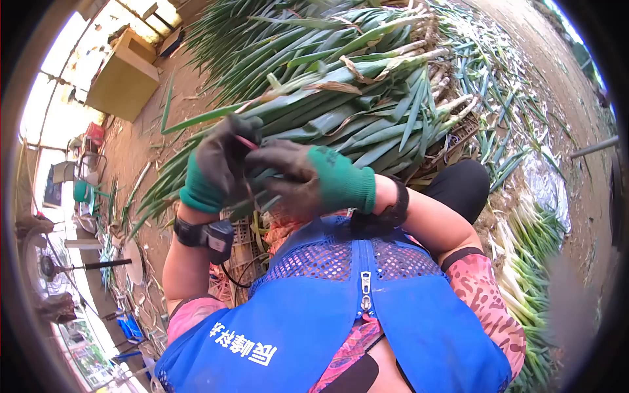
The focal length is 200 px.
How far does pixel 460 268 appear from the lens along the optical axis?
212mm

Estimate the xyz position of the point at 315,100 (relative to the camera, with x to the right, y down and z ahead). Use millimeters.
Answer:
(-6, -183, 331)

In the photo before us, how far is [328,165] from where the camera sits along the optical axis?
9.27 inches

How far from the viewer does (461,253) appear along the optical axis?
229mm

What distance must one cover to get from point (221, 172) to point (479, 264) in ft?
1.221

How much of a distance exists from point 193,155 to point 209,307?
0.202 meters

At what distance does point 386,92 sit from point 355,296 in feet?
1.534

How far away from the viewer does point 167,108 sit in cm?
29.9

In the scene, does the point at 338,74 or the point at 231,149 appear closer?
the point at 231,149

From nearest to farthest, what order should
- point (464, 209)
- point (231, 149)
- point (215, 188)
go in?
1. point (215, 188)
2. point (231, 149)
3. point (464, 209)

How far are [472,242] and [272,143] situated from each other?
339 mm

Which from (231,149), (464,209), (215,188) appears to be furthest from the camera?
(464,209)

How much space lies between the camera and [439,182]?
470 millimetres

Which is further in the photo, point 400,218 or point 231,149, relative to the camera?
point 231,149

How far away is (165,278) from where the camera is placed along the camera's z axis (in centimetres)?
24.3

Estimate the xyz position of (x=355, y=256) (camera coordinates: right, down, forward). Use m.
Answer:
(0.043, 0.063, 0.221)

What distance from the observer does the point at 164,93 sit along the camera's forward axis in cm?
108.2

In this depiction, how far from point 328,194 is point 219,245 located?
0.161m

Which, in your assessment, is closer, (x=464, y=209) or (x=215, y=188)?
(x=215, y=188)

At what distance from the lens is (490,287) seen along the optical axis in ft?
0.542

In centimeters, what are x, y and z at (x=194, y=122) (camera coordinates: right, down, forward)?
(-20.9, -13.4, 27.2)

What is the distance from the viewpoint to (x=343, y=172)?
0.784 feet

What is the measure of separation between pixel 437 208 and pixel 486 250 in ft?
2.046
